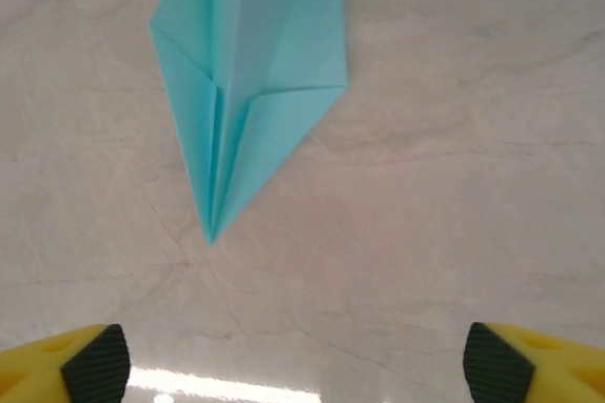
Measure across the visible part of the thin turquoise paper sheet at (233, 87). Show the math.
Real span ~ 10.9 cm
Edge pixels: (167, 90), (346, 83)
Span in pixels = sqrt((346 - 167)**2 + (90 - 83)**2) = 179 px
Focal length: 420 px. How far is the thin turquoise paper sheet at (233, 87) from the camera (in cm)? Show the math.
Depth = focal length * real span / span in pixels = 420 * 10.9 / 179 = 25.6 cm
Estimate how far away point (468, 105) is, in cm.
25.9
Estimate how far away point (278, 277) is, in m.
0.265
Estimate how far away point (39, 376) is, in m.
0.067
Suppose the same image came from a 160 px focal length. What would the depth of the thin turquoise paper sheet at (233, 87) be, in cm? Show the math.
Depth = focal length * real span / span in pixels = 160 * 10.9 / 179 = 9.7 cm
